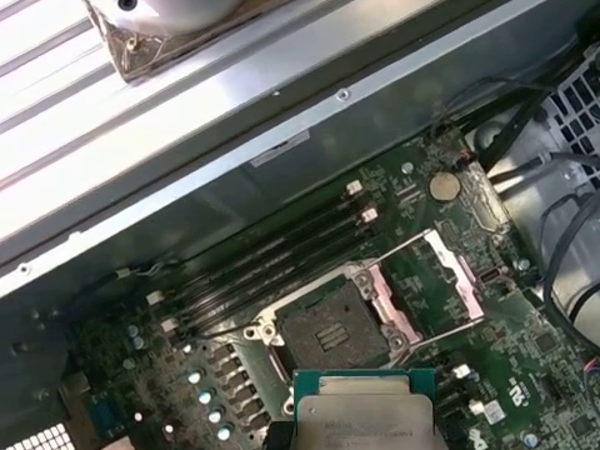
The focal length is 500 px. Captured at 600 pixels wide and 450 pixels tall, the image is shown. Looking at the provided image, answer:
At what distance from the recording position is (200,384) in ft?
1.08

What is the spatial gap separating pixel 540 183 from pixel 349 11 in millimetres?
188

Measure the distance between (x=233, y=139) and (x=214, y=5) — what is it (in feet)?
0.68

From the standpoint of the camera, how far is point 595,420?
0.992 ft

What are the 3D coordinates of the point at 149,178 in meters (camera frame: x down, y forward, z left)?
(-0.017, 0.193, 0.056)

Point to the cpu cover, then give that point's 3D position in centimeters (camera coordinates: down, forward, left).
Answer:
[433, 281], at (3.8, 32.4, -8.9)

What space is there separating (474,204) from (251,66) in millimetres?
191

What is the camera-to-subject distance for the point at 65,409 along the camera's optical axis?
305 mm

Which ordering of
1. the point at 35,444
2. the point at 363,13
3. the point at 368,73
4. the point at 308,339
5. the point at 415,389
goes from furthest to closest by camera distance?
the point at 363,13 → the point at 308,339 → the point at 35,444 → the point at 368,73 → the point at 415,389

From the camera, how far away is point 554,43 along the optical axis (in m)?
0.30

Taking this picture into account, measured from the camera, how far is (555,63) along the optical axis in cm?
32.2

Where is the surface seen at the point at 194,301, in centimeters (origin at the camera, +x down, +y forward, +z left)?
(5.2, 33.4, 7.0)

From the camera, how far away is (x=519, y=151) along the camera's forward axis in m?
0.35

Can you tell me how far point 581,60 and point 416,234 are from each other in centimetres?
14.3

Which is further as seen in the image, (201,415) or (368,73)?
(201,415)

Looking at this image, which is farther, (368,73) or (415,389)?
(368,73)

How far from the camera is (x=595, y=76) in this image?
10.78 inches

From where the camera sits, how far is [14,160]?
0.39m
